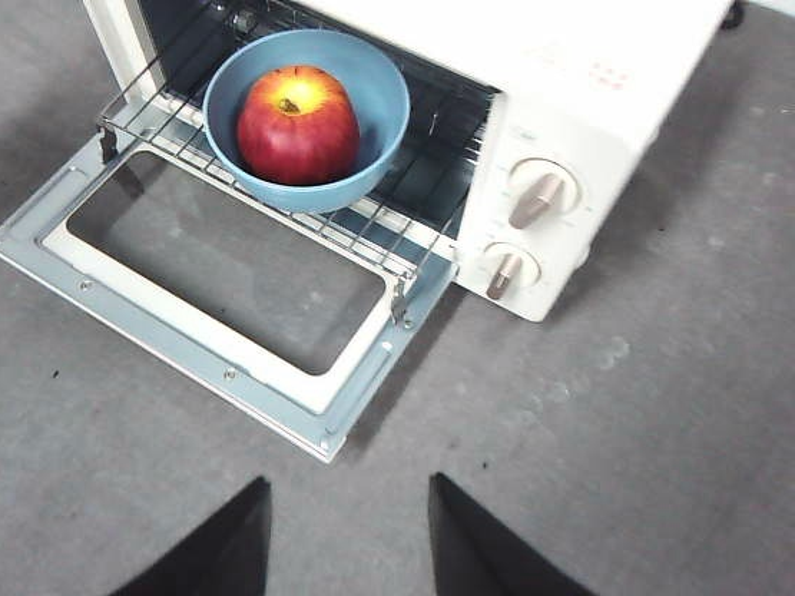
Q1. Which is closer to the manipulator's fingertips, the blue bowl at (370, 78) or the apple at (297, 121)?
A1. The apple.

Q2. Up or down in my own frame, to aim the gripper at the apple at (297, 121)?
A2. Up.

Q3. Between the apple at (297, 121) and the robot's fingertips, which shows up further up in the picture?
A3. The apple at (297, 121).

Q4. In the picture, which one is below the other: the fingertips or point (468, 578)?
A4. Point (468, 578).

